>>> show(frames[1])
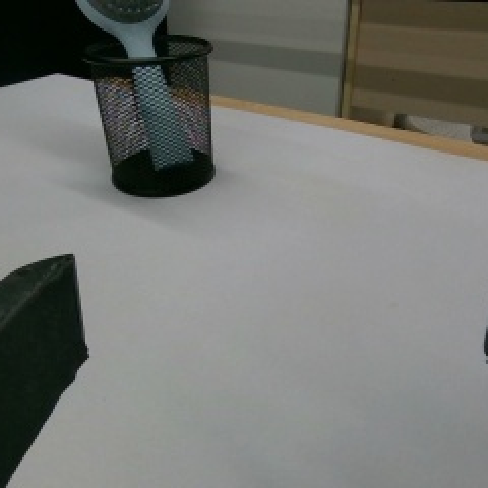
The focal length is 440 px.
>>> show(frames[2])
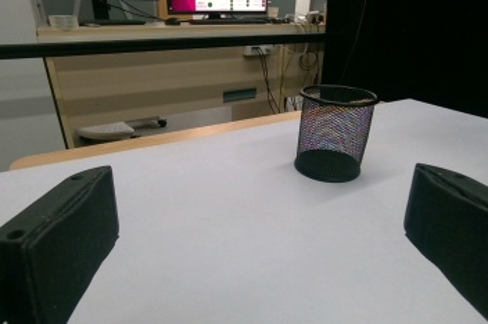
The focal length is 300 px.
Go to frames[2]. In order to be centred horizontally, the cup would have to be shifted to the left.
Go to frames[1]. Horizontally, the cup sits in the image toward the left.
